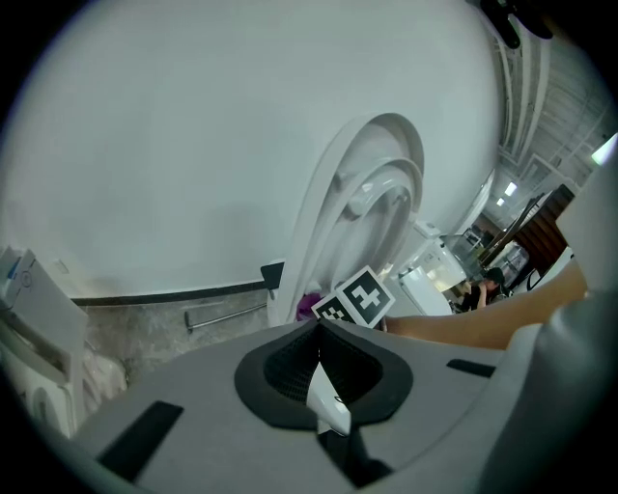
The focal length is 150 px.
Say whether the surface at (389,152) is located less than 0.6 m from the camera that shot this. yep
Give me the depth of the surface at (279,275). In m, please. 0.440 m
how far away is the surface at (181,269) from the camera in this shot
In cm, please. 56.9 cm
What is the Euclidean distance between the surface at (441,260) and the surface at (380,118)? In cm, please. 174.3 cm
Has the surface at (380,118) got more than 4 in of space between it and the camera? yep
